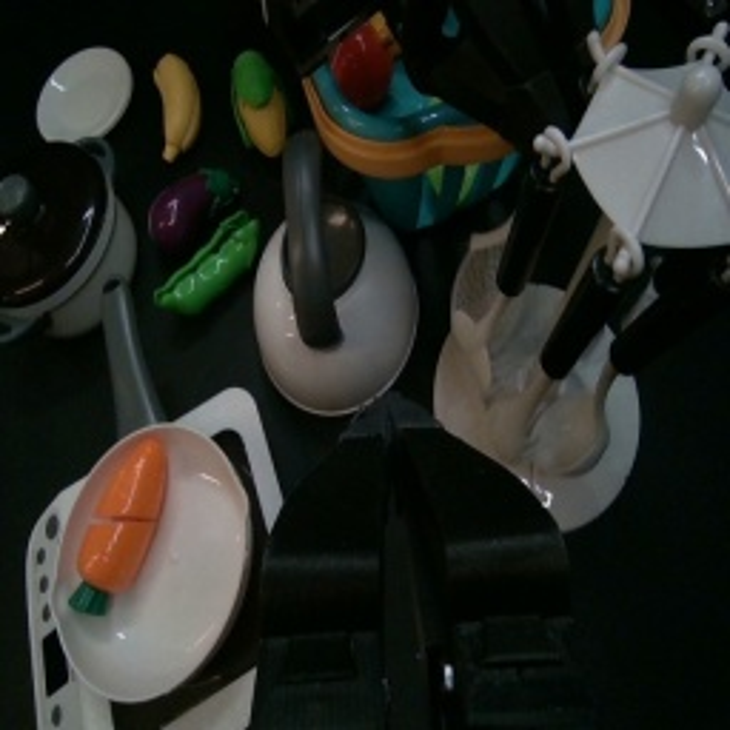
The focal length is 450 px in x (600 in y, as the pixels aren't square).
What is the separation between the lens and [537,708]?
0.212ft

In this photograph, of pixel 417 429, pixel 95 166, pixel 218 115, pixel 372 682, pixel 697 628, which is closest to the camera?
pixel 372 682

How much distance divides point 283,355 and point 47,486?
0.664ft

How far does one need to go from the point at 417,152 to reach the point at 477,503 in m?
0.19

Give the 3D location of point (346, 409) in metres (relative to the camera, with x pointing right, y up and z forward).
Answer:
(-0.015, -0.025, 0.315)

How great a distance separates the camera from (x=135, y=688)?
0.24m

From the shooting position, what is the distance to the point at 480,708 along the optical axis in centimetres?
6.5

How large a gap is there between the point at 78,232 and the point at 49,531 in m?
0.16

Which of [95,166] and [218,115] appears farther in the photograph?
[218,115]

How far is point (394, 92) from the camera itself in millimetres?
411

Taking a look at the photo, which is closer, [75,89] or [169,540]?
[169,540]

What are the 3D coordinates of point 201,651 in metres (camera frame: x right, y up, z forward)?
(-0.096, -0.126, 0.258)

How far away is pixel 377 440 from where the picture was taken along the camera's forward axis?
0.357ft

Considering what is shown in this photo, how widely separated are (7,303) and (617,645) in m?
0.45

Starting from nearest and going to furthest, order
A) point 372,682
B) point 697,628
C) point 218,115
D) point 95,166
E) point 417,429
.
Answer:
point 372,682 → point 417,429 → point 697,628 → point 95,166 → point 218,115

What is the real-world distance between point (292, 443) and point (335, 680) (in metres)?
0.26

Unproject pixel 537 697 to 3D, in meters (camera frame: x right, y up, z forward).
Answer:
(0.025, -0.037, 0.066)

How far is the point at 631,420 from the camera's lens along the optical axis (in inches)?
11.64

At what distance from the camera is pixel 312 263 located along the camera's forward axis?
0.25m

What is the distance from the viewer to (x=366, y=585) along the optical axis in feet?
0.23

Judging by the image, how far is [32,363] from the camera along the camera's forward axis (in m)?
0.37

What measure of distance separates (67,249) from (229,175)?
0.14 m
